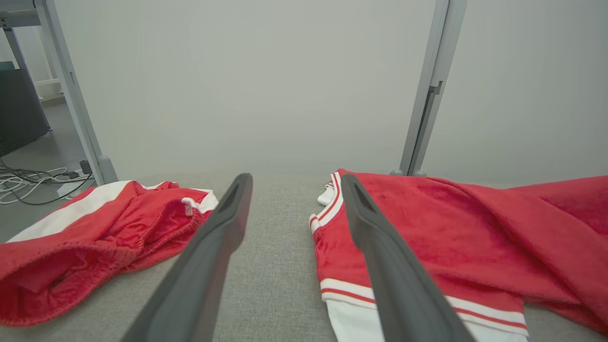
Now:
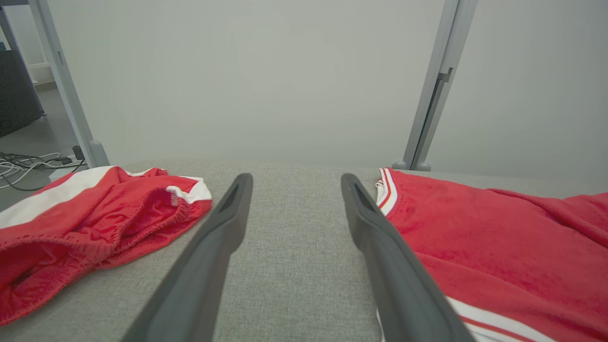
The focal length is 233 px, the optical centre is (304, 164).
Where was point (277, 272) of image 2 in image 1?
[282, 272]
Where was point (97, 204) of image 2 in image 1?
[119, 215]
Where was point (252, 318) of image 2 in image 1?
[261, 311]
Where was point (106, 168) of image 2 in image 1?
[124, 182]
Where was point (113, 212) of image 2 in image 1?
[134, 222]
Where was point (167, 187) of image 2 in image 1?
[182, 199]
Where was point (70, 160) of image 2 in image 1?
[77, 175]
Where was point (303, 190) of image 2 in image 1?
[304, 199]
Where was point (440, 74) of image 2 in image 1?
[430, 87]
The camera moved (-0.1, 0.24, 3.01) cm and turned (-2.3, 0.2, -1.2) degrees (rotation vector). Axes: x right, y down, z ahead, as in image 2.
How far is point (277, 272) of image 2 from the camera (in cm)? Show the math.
In image 1: (282, 272)
Lens distortion: small
With the camera's turn undone = (282, 272) rotated by (2.3, -0.2, 1.2) degrees = (279, 260)
Parallax in y = 260 - 272 = -12 px
Pixels from centre = 260 - 164 = 96 px
Depth = (focal length * move down - pixels from centre * move ahead) / parallax = (233 * 0.24 - 96 * 3.01) / (-12) = (55.92 - 288.96) / (-12) = -233.04 / (-12) = 19.4 cm
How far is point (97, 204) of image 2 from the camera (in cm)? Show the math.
In image 1: (119, 215)
Lens distortion: too large to triangulate
Depth by eye: about 23.0 cm
